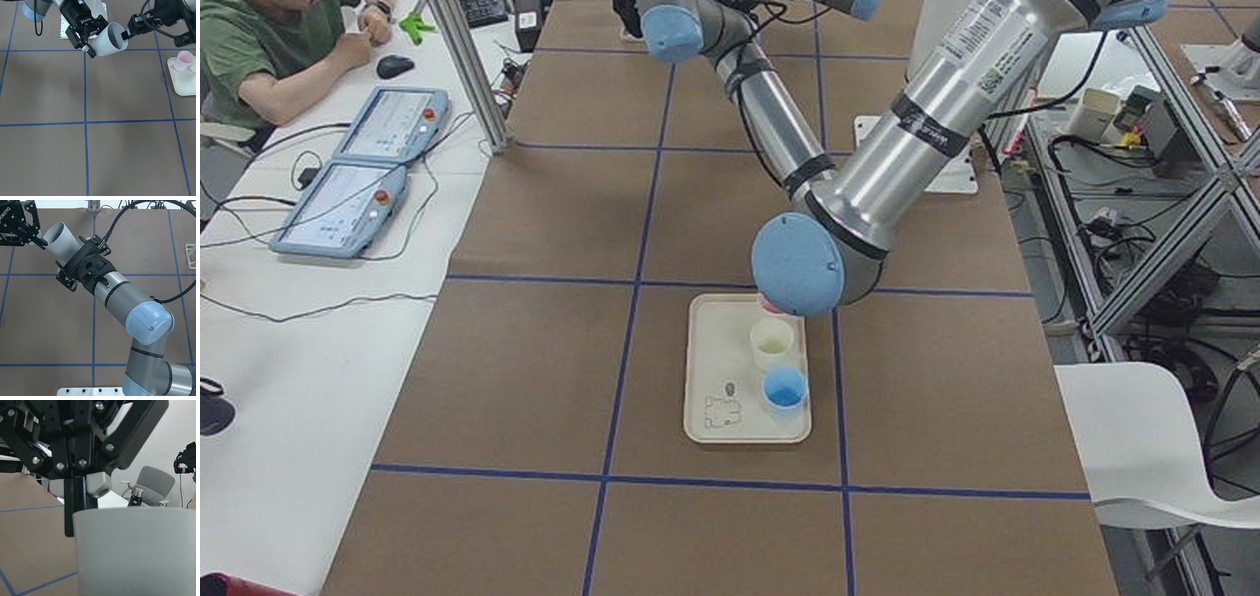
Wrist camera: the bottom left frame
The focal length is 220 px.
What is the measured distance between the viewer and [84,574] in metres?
0.110

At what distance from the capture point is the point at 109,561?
98mm

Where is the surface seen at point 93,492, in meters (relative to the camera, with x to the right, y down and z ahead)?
(-0.003, -0.004, 0.141)

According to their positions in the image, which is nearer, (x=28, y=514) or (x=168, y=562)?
(x=168, y=562)

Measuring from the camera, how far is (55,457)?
5.95 inches

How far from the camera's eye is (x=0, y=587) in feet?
1.860

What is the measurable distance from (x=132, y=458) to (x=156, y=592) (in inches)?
3.40

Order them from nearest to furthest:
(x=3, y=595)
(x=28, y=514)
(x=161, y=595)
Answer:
(x=161, y=595)
(x=3, y=595)
(x=28, y=514)

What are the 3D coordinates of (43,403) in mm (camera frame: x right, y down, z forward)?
(-39, -68, 162)

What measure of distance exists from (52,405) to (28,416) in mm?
29

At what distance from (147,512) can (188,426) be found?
272.8 cm

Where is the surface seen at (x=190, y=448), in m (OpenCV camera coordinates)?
(0.531, -0.285, 1.216)

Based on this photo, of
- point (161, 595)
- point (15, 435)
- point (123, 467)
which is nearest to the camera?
point (161, 595)

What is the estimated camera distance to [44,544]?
0.766 m

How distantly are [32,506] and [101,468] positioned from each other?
89.9 centimetres

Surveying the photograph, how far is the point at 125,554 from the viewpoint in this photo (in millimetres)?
95

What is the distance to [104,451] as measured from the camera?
0.137 m

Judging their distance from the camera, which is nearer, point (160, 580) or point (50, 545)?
point (160, 580)

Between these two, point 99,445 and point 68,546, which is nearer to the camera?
point 99,445

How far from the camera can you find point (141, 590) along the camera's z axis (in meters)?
0.094

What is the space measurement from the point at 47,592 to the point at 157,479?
2.198 metres

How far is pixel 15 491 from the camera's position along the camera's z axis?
3.552 feet

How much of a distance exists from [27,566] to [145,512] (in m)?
0.635
